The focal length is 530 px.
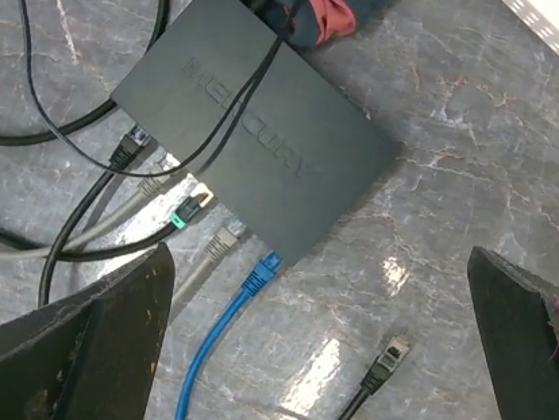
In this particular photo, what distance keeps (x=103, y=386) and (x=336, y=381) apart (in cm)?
27.2

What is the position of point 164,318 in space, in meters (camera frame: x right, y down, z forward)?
(-0.031, 0.029, 0.147)

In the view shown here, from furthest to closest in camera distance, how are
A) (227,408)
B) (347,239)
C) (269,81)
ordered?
(227,408) → (347,239) → (269,81)

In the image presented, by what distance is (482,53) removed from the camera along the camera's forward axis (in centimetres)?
32.4

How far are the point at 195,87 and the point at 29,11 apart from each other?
0.457 ft

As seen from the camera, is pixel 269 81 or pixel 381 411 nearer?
pixel 269 81

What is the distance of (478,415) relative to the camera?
0.344 m

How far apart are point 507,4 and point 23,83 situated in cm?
32.4

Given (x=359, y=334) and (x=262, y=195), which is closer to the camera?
(x=262, y=195)

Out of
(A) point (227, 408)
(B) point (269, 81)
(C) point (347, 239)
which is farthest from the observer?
(A) point (227, 408)

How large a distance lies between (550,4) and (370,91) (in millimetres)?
127

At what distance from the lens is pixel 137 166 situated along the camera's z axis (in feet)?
1.208

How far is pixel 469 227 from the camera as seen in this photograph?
335 mm

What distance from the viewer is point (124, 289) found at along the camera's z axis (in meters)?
0.120

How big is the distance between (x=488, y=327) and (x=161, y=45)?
0.271 metres

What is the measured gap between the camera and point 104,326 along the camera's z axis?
0.109 metres

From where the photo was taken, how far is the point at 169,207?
36.5 centimetres

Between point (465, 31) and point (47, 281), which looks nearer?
point (465, 31)

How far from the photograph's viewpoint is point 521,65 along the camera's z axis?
0.321 meters

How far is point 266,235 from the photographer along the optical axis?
331mm

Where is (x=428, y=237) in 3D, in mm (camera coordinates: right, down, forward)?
(98, 18, 340)

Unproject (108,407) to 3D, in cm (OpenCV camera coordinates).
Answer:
(-3.4, 4.0, 11.1)

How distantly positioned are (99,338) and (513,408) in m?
0.090
